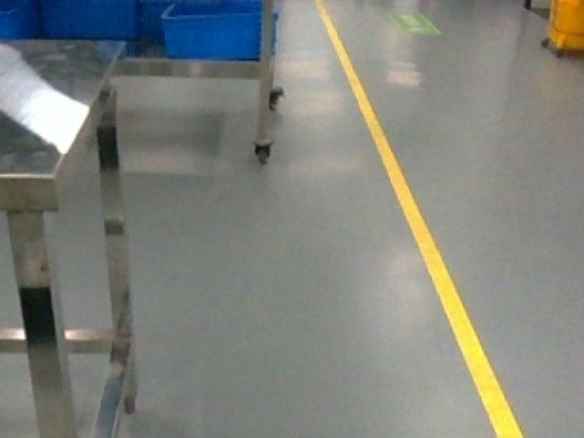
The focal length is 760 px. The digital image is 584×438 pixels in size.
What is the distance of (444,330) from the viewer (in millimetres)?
1989

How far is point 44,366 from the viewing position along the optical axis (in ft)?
2.749

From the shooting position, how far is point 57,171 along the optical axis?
0.754 m

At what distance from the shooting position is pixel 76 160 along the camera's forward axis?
830 millimetres

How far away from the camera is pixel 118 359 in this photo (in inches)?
56.63

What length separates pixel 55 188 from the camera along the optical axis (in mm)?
739

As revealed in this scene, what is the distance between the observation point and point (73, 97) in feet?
3.261

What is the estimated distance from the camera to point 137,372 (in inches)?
68.26

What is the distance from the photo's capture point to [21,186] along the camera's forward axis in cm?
73.8
